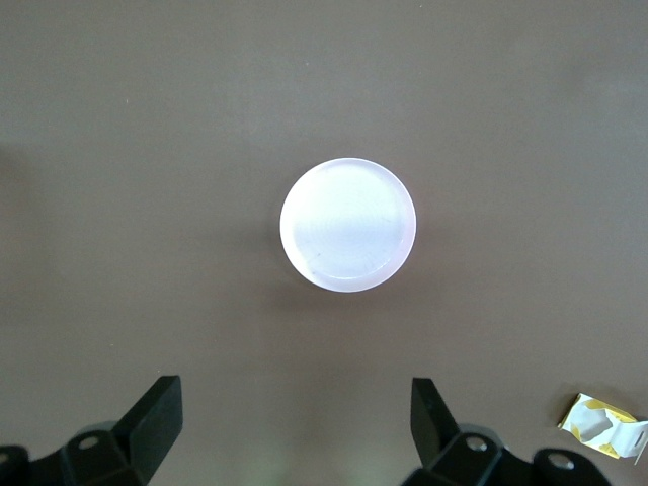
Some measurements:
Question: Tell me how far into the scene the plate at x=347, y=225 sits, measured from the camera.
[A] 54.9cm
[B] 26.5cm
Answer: A

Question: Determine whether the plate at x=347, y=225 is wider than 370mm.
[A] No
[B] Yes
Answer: A

